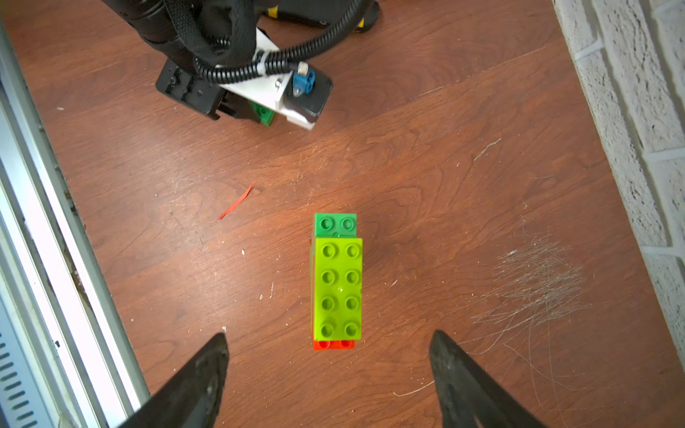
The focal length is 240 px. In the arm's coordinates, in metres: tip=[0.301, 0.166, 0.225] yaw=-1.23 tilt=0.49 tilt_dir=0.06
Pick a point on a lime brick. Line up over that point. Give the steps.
Lime brick: at (336, 299)
Spot straight below the gripper: (317, 293)
Offset right in the picture ≈ 0.012 m
Offset up in the picture ≈ -0.004 m
Picture right, in the arm's axes = (cos(yaw), sin(yaw)) = (cos(-1.23), sin(-1.23)) = (0.334, -0.942)
Picture up, in the arm's axes = (-sin(yaw), cos(yaw)) = (0.942, 0.334)
Move = offset right × picture right + offset up × picture up = 0.012 × (0.334, -0.942) + (-0.004) × (0.942, 0.334) = (0.000, -0.013) m
Goal = tip + move = (0.301, 0.166) + (0.000, -0.013) = (0.301, 0.153) m
Length of the move = √(0.000² + (-0.013)²) = 0.013 m
Lined up before moving (within 0.02 m)? 0.013 < 0.02, so yes
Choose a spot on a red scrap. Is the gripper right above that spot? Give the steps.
Red scrap: at (243, 197)
Spot straight below the gripper: (317, 293)
Offset right in the picture ≈ -0.079 m
Offset up in the picture ≈ 0.066 m
Picture right, in the arm's axes = (cos(yaw), sin(yaw)) = (cos(-1.23), sin(-1.23)) = (0.334, -0.942)
Picture up, in the arm's axes = (-sin(yaw), cos(yaw)) = (0.942, 0.334)
Move = offset right × picture right + offset up × picture up = -0.079 × (0.334, -0.942) + 0.066 × (0.942, 0.334) = (0.036, 0.096) m
Goal = tip + move = (0.301, 0.166) + (0.036, 0.096) = (0.337, 0.262) m
Length of the move = √(0.036² + 0.096²) = 0.103 m
Lined up (within 0.02 m)? 0.103 ≥ 0.02, so no
